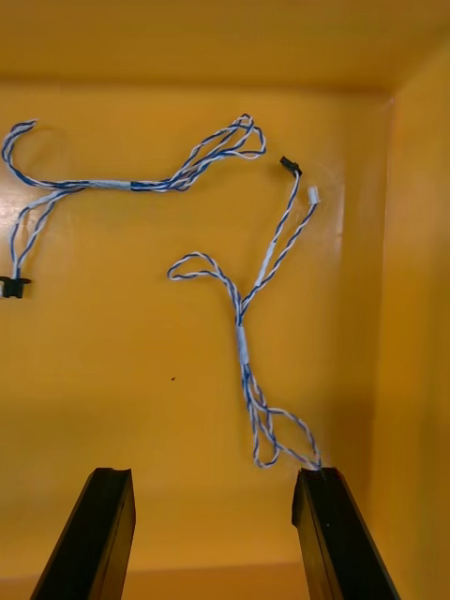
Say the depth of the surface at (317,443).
21.0 centimetres.
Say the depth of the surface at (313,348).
20.3 centimetres.
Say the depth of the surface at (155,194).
18.7 centimetres.
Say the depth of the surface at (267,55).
16.3 centimetres.
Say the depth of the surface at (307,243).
19.6 centimetres.
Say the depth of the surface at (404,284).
18.6 centimetres.
